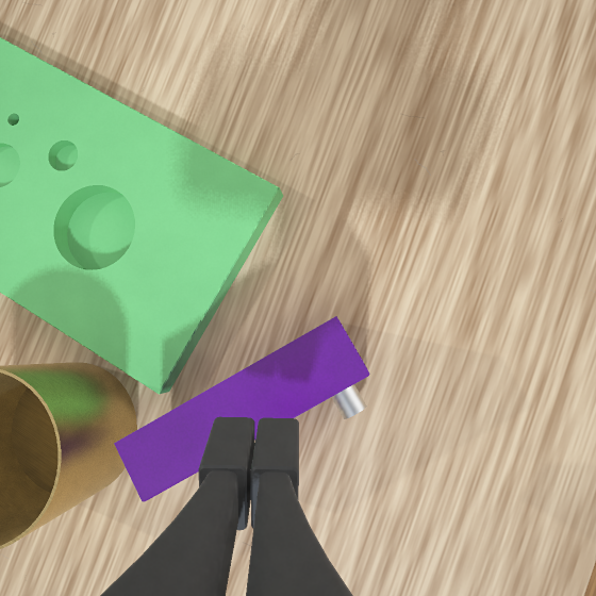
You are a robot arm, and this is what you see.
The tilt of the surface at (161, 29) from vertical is 90 degrees.
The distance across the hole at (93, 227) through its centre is 4 cm.
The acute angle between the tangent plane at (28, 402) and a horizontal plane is 0 degrees.
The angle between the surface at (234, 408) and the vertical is 90 degrees.
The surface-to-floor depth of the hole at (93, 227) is 1 cm.
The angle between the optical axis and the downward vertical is 9 degrees.
